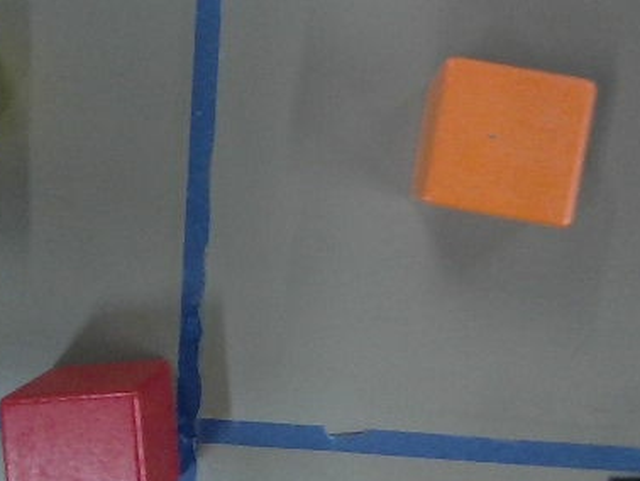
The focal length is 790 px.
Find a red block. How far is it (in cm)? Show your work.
Pixel: (87, 425)
Endpoints: (5, 455), (177, 443)
Size in the image = √((177 − 5)² + (455 − 443)²) = 172 px
Real size ≈ 6.3 cm
Depth = focal length × real size ÷ size in the image = 790 × 6.3 ÷ 172 = 28.9 cm
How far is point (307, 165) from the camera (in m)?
0.31
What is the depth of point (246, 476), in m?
0.31
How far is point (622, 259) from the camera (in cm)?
30.2
